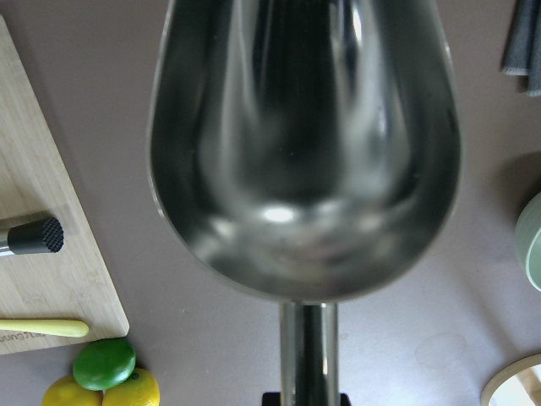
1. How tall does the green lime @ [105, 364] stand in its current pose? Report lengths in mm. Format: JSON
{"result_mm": 52}
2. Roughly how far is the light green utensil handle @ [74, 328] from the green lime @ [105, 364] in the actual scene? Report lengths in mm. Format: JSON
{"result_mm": 50}
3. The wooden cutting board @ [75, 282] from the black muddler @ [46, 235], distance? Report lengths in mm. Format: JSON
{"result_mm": 75}
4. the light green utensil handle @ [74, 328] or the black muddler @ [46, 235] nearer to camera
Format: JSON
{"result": "black muddler"}
